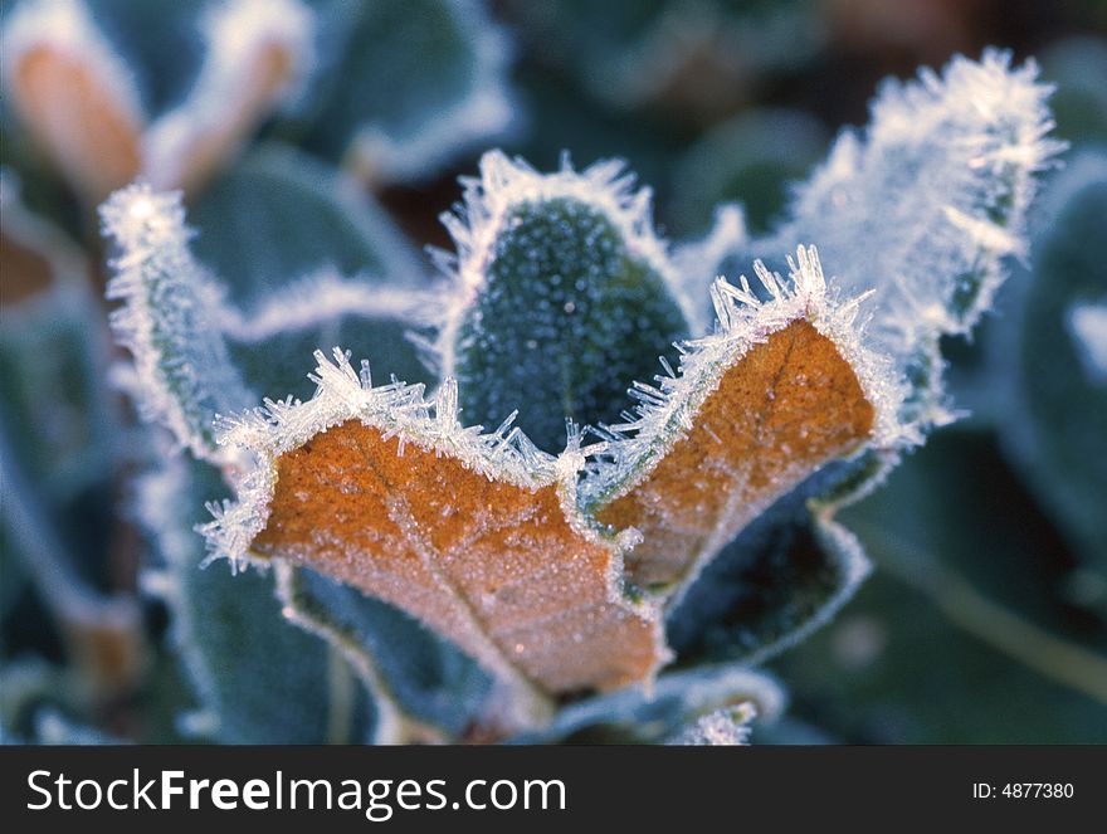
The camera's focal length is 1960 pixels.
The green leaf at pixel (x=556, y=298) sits 12 centimetres from the camera.
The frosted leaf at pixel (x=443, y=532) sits 11 centimetres from the camera.
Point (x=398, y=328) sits 13 centimetres from the camera.
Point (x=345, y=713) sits 14 centimetres from the camera.
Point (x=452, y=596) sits 12 centimetres from the camera.
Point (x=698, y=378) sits 11 centimetres from the camera.
